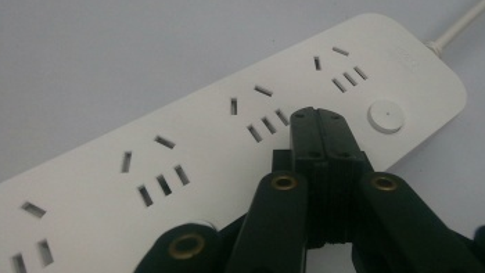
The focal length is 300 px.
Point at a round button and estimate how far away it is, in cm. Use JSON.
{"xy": [387, 117], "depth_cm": 11.9}
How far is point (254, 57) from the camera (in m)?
0.170
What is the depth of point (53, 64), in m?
0.155
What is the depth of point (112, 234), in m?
0.090
